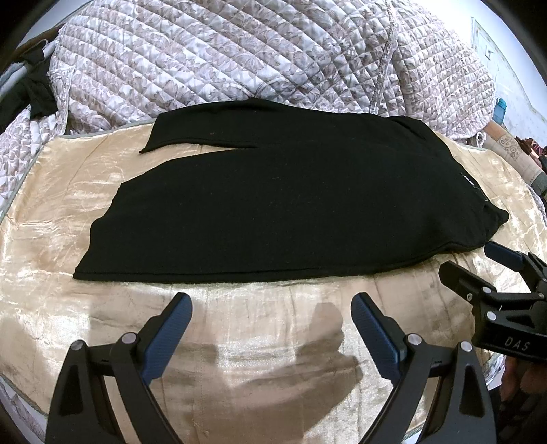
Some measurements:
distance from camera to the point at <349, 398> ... 4 in
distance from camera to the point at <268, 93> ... 14 in
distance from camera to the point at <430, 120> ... 17 in
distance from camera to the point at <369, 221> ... 7 in
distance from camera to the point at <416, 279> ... 6 in
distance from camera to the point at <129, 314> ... 5 in
